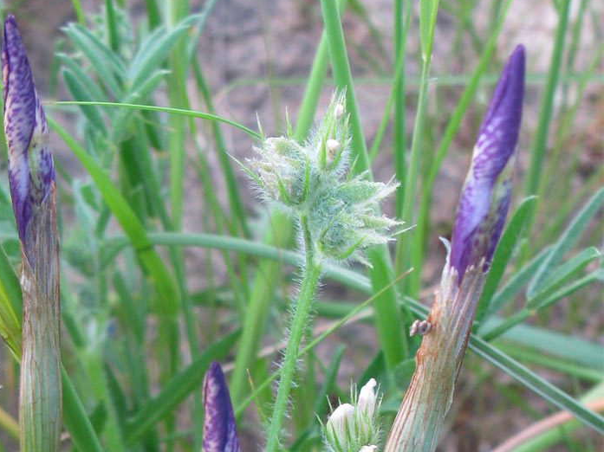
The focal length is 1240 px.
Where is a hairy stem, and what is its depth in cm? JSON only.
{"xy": [286, 385], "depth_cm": 14.5}
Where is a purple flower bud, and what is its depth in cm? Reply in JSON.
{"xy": [488, 171], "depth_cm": 13.7}
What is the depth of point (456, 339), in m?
0.147
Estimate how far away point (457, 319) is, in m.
0.147
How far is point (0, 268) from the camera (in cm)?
15.8
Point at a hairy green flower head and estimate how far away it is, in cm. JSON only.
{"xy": [323, 189], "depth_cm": 14.3}
